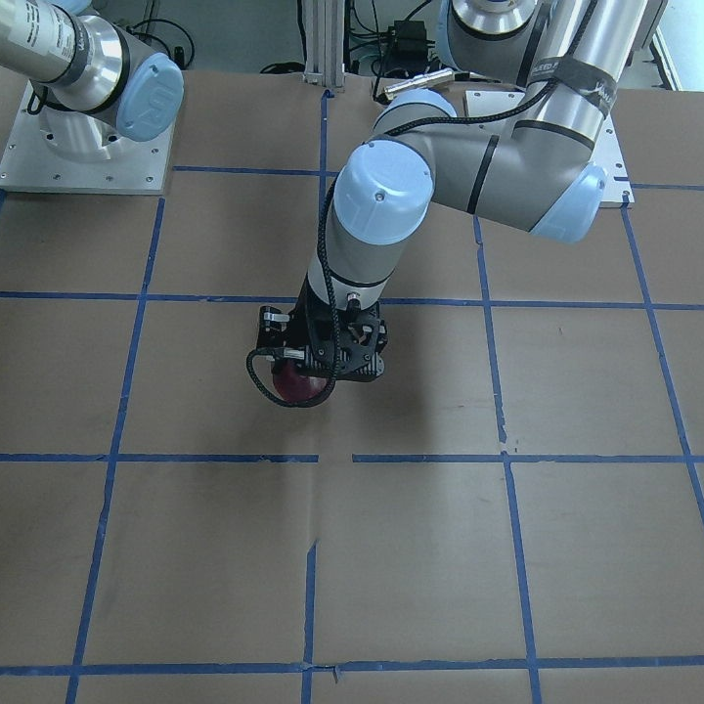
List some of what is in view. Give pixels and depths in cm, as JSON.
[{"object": "black power adapter", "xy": [404, 44], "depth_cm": 223.1}]
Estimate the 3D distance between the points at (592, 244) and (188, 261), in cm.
60.9
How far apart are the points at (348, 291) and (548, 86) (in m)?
0.25
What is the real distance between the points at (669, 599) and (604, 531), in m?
0.10
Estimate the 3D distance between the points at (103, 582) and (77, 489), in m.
0.12
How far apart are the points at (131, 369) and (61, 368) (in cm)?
9.2
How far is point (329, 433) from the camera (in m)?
0.87
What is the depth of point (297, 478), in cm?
83.8
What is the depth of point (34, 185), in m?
1.04
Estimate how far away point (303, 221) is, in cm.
103.7
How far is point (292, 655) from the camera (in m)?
0.74
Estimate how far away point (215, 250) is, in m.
1.01
